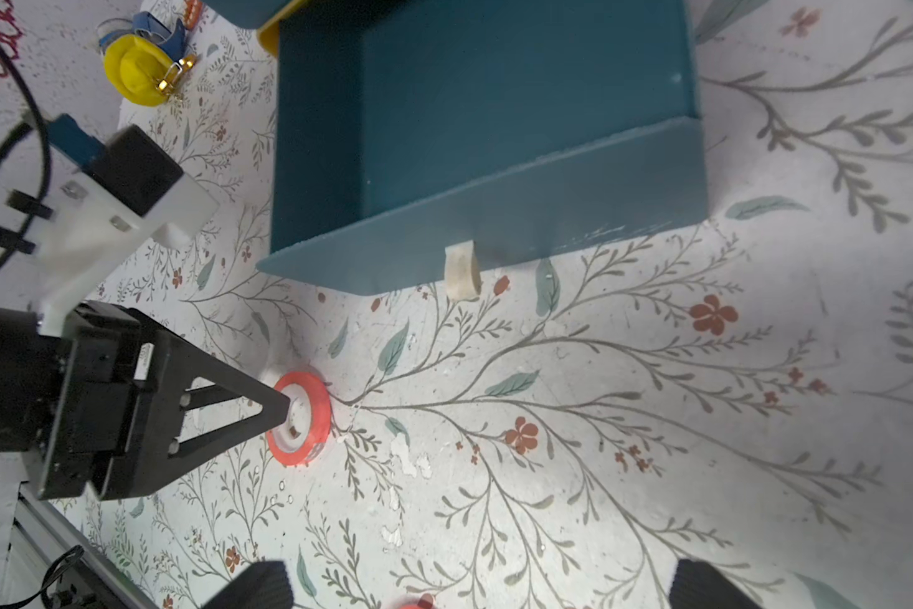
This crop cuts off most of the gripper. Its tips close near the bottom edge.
TCP lateral offset to the red tape near (295, 379) (centimetres) = left by 12
end effector to the red tape near (295, 379) axial (centimetres) = 18
